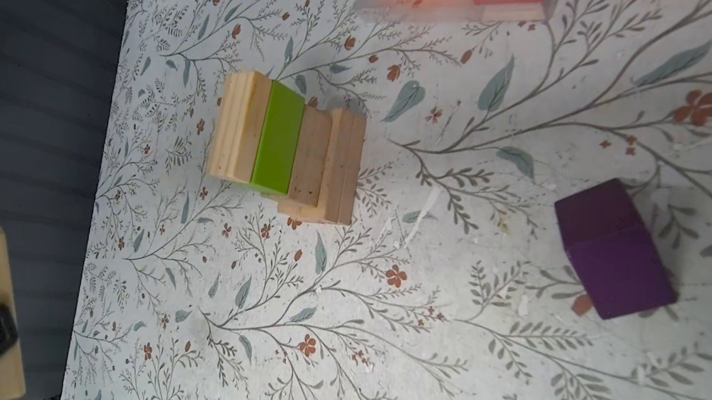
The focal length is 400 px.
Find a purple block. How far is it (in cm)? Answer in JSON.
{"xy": [609, 246], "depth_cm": 16.6}
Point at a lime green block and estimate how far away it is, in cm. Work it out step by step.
Location: (286, 103)
Endpoints: (266, 194), (291, 90)
Size in pixels = √((291 − 266)² + (194 − 90)²) = 107 px
Physical size ≈ 6.3 cm
Depth = focal length × physical size ÷ size in pixels = 400 × 6.3 ÷ 107 = 23.6 cm
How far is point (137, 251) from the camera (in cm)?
51.4
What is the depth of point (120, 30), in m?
0.75
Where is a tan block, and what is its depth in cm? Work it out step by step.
Location: (310, 157)
Endpoints: (301, 203), (320, 111)
Size in pixels = √((320 − 301)² + (203 − 111)²) = 94 px
Physical size ≈ 6.0 cm
Depth = focal length × physical size ÷ size in pixels = 400 × 6.0 ÷ 94 = 25.5 cm
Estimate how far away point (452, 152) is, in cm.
24.8
